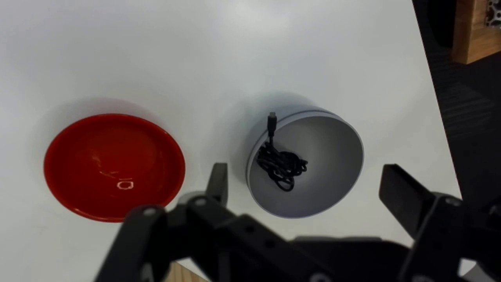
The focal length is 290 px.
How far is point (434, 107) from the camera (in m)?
0.518
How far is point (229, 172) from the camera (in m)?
0.473
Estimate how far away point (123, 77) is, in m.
0.365
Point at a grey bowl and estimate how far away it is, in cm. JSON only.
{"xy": [332, 168], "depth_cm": 46.0}
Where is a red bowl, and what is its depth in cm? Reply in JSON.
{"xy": [113, 168], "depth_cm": 41.0}
